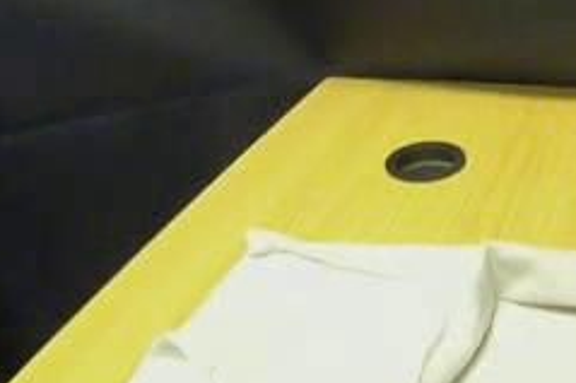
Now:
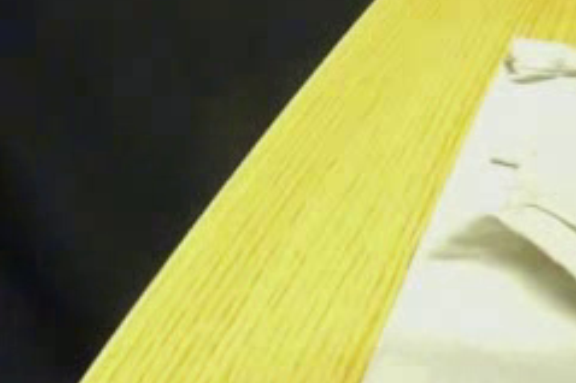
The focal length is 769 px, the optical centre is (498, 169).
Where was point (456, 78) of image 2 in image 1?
[223, 257]
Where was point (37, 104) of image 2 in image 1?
[17, 249]
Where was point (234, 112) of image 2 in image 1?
hidden
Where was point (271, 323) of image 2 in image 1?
out of view
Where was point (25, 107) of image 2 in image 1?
[8, 250]
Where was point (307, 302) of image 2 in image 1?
[100, 382]
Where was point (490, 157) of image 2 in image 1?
[213, 307]
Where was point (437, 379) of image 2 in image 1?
out of view
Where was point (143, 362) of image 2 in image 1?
out of view
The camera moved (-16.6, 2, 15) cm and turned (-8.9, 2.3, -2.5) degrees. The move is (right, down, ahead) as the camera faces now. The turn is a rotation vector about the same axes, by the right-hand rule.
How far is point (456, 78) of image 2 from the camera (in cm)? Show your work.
In image 1: (223, 257)
Lens distortion: too large to triangulate
Depth ~ 28.2 cm
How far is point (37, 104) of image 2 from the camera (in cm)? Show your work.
In image 1: (17, 249)
Lens distortion: too large to triangulate
Depth ~ 47.9 cm
